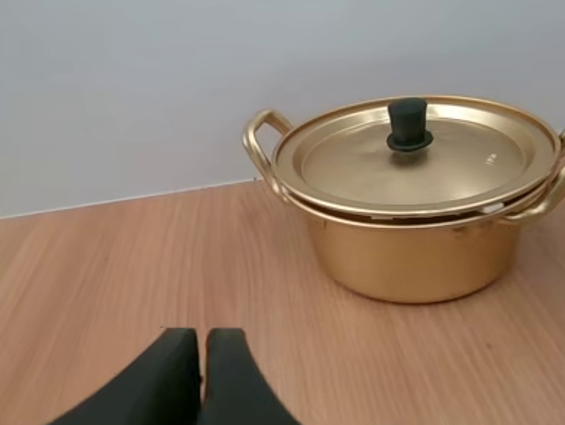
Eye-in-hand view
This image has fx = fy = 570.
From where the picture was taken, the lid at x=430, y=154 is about 32.9 centimeters away.
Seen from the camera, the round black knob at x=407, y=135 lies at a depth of 33.2 centimeters.
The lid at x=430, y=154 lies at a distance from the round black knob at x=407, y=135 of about 1.7 centimeters.
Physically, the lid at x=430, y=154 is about 16.2 centimeters in length.
